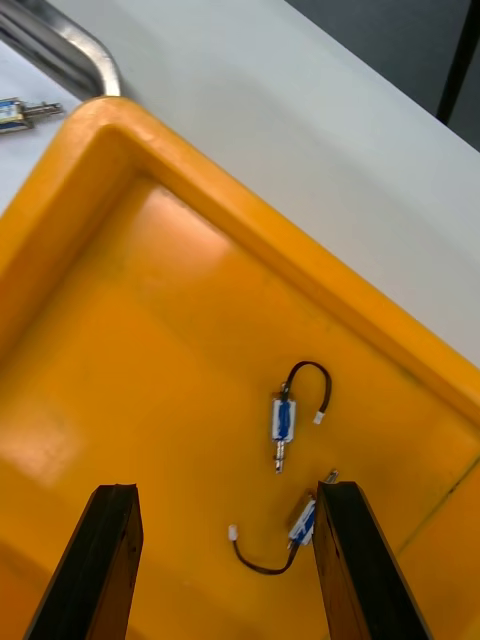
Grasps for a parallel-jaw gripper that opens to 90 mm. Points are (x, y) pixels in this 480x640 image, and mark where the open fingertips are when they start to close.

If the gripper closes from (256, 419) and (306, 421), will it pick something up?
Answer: Yes

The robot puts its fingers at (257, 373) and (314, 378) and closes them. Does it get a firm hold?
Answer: No

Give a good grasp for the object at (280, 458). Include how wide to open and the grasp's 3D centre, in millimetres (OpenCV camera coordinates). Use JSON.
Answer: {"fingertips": [[255, 427], [307, 427]], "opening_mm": 35, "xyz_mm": [35, 80, 268]}

